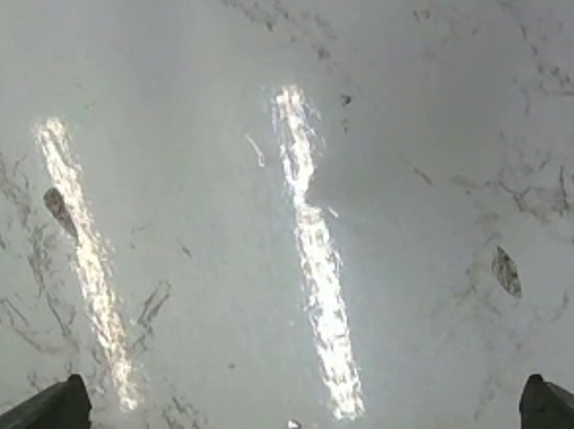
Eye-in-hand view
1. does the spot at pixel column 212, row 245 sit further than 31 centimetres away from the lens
No
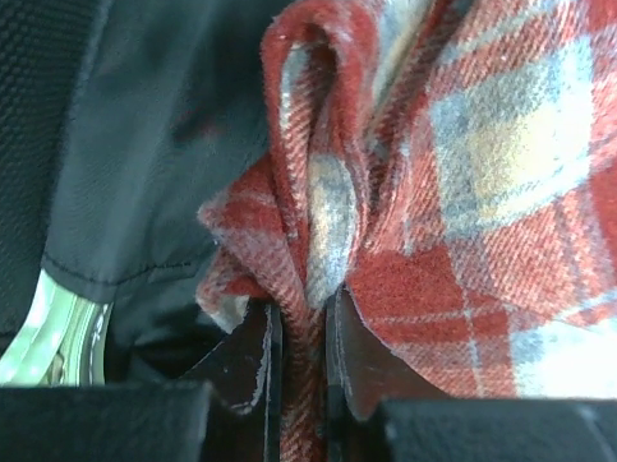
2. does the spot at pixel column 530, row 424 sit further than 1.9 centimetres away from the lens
Yes
